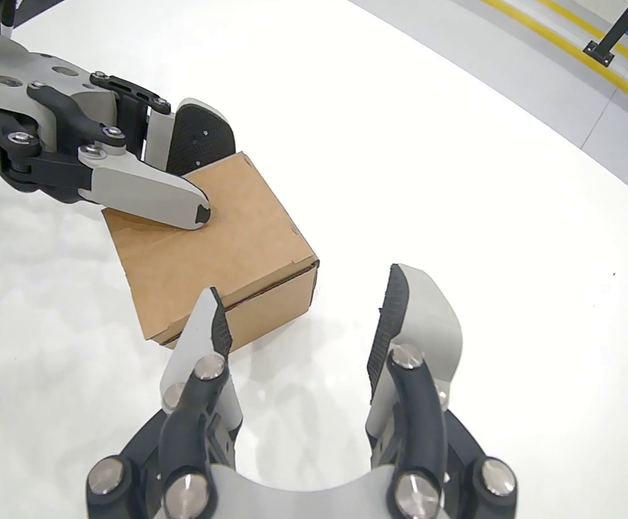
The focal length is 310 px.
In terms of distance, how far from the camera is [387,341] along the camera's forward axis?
0.088 metres

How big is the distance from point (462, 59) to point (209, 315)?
1.646 m

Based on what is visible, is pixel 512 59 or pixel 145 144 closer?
pixel 145 144

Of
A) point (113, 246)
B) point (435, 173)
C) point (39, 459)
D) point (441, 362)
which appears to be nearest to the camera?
point (441, 362)

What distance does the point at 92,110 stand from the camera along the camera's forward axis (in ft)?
0.521

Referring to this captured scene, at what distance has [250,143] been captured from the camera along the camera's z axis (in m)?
0.286

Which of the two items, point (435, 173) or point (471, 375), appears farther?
point (435, 173)

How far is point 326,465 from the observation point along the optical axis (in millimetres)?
188

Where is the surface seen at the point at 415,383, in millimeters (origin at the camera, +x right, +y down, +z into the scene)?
(24, 31, 72)

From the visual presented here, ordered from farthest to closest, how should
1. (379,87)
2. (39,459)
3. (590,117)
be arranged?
(590,117)
(379,87)
(39,459)

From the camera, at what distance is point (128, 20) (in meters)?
0.349

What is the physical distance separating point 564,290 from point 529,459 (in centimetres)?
13.4

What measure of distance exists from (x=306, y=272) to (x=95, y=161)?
0.104 meters

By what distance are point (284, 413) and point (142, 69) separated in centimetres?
35.2

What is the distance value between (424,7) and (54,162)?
6.134 ft

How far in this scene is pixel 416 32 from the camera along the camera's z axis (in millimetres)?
1390

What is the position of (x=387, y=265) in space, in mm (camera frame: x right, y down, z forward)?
(56, 9, 246)

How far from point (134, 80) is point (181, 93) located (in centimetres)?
5.2

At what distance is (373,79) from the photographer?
331 millimetres

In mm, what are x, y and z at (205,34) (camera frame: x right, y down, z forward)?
(-121, -245, 345)

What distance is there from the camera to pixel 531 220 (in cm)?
27.3

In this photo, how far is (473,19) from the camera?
4.782 ft

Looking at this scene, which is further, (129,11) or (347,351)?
(129,11)
